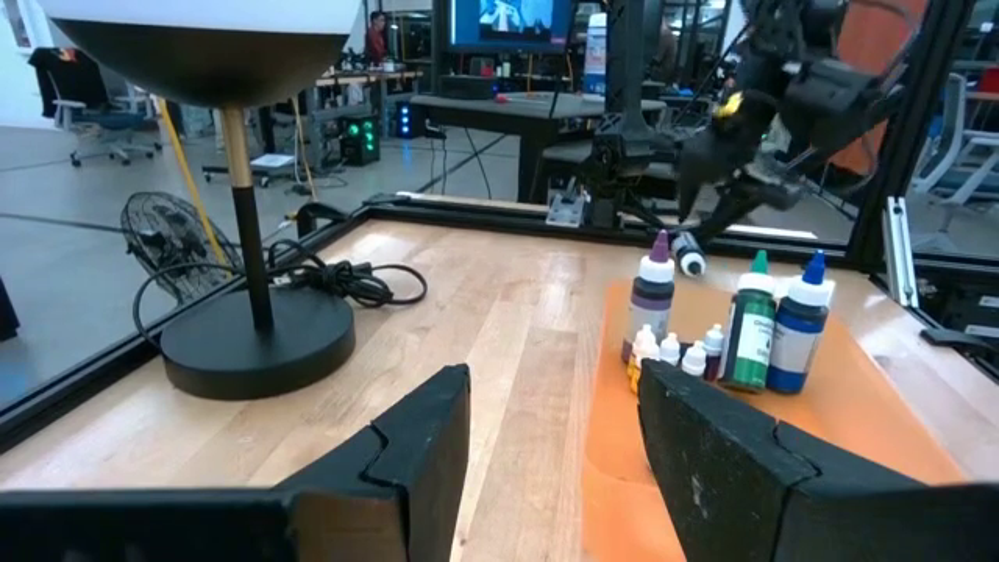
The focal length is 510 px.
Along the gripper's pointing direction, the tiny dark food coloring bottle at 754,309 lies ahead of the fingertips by 27.3 cm.
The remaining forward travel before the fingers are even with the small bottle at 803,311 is 26.0 cm.
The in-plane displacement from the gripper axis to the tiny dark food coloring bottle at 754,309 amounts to 18.8 cm to the right and 9.9 cm down.
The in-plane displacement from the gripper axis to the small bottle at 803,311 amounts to 21.9 cm to the right and 9.5 cm down.
